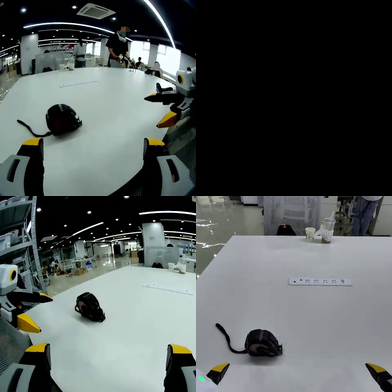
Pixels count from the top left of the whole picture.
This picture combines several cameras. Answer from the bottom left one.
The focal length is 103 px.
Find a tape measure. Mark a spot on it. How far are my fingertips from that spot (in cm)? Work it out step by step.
Where the fingertips would meet: at (112, 342), depth ≈ 12.5 cm
Tape measure: at (89, 307), depth ≈ 31.2 cm
Forward = object depth - fingertip depth = 31.2 - 12.5 = 18.7 cm
Right of the fingertips ≈ -6.5 cm
Down from the fingertips ≈ -2.6 cm
Total distance = √(forward² + right² + down²) = √(18.7² + (-6.5)² + (-2.6)²) = 20.0 cm
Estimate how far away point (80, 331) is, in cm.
28.8
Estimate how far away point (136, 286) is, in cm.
56.1
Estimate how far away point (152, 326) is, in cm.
26.8
